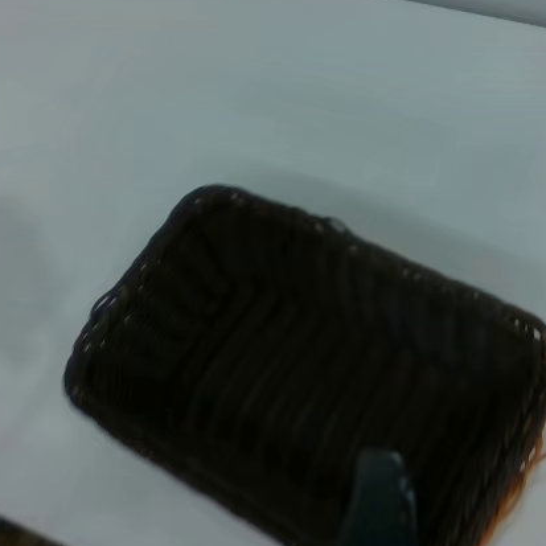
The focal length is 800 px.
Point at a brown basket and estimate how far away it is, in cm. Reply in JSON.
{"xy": [491, 451], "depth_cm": 48.5}
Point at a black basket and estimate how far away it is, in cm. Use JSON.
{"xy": [303, 385], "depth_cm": 65.1}
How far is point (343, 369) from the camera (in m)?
0.647
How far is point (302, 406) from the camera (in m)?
0.644
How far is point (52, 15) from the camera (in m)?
0.907
